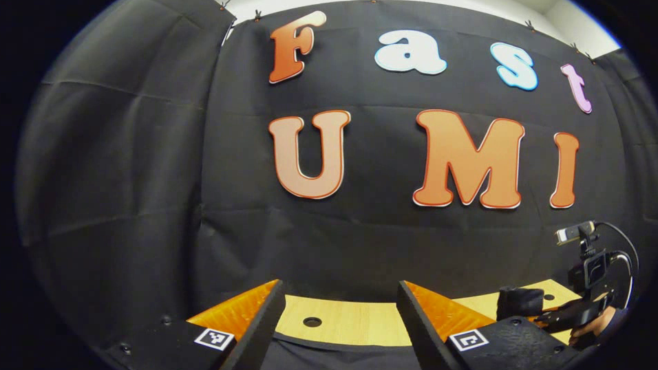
**Pixel (x=500, y=258) or pixel (x=345, y=333): which one is farther away from the camera?**
pixel (x=500, y=258)

**Need depth of pixel (x=294, y=139) from the camera.**
~733 mm

**am i right that pixel (x=195, y=144) is further from camera than pixel (x=504, y=144)**
yes

**What is the distance between the camera and pixel (x=386, y=186)?**
~651 mm

**Report the point-to-point distance between pixel (x=345, y=333) and pixel (x=195, y=144).**
~884 mm

**depth from camera for pixel (x=418, y=45)**
~589 mm

